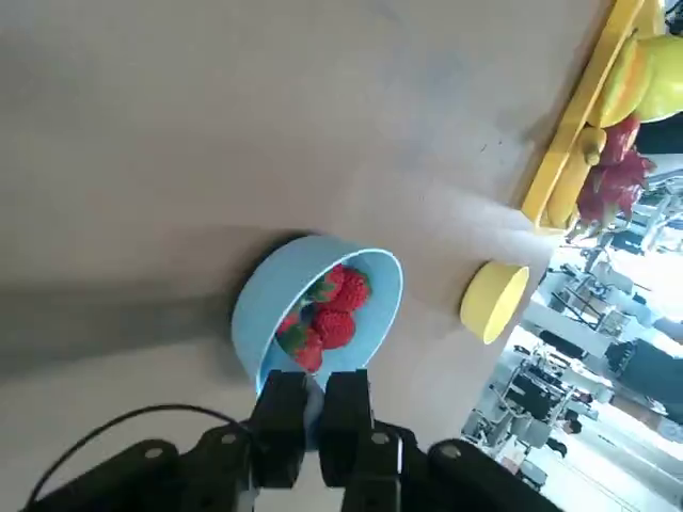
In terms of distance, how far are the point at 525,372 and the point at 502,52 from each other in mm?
6023

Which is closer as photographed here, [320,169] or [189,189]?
[189,189]

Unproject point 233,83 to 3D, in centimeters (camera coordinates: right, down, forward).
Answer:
(-5.0, -7.9, 18.3)

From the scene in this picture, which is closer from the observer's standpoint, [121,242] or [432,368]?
[121,242]

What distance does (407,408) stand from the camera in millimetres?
587

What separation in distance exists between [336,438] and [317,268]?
10.9 centimetres

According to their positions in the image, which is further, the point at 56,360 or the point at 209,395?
the point at 209,395

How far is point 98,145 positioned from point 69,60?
29 mm

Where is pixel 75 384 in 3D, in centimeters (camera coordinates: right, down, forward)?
(-12.4, 5.7, 18.9)

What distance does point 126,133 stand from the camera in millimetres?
159

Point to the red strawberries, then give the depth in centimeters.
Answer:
(326,309), 27.3 centimeters

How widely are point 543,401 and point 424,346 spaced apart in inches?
227.97

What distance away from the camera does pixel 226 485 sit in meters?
0.085

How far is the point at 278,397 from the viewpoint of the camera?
12.7cm

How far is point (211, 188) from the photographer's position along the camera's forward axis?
0.648ft

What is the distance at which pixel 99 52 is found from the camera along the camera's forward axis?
5.58 inches

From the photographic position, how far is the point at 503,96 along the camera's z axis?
38.5cm

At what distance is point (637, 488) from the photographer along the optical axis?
18.524ft
